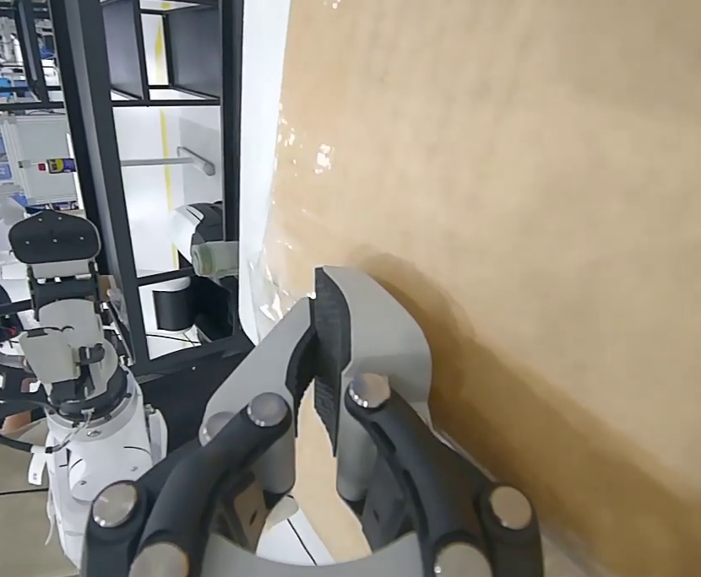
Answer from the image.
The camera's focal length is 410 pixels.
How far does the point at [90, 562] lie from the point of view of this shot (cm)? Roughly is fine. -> Approx. 6 centimeters.
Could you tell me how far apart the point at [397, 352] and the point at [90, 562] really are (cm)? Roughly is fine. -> Approx. 7 centimeters.
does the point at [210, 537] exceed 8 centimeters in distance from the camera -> No.
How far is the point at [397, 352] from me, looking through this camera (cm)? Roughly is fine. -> Approx. 9 centimeters.
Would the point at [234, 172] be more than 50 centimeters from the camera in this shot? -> Yes.
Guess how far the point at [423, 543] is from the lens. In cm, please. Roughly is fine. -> Approx. 6 centimeters.
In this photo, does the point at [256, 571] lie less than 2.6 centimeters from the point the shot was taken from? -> No.
